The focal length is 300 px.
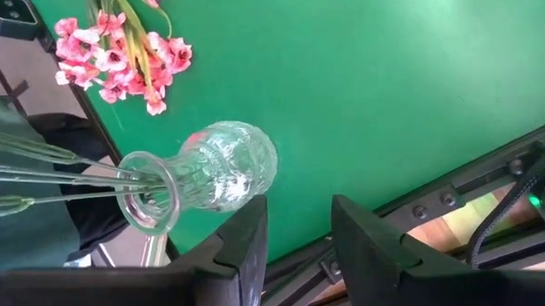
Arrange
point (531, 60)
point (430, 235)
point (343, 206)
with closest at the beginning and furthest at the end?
point (343, 206), point (531, 60), point (430, 235)

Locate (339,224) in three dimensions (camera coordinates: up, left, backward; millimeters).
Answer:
(-24, -22, -97)

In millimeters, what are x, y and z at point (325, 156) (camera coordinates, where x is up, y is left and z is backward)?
(-3, -45, -252)

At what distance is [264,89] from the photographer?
0.27 metres

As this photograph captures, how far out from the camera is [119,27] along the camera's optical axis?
0.917 feet

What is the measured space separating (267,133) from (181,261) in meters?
0.22

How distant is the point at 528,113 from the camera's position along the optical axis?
0.19 m

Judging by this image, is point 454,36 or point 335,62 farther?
point 335,62

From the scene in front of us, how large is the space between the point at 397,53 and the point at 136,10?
271 millimetres

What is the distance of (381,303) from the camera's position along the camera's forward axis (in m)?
0.07

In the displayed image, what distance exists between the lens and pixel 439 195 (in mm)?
203

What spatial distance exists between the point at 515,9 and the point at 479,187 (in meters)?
0.12

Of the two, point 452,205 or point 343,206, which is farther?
point 452,205

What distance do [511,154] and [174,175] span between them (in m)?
0.21

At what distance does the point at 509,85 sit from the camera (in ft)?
0.63

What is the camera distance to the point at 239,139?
0.716 ft

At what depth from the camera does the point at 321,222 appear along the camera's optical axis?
10.35 inches

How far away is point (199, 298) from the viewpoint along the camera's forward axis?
0.04 meters

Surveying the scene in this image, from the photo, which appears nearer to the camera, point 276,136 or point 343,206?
point 343,206

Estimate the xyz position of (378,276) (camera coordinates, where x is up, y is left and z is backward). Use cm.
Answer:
(-3.1, -2.6, -7.2)

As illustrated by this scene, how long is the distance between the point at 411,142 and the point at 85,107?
38.5 centimetres

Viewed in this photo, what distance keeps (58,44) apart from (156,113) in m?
0.10

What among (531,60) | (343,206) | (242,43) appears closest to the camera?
(343,206)
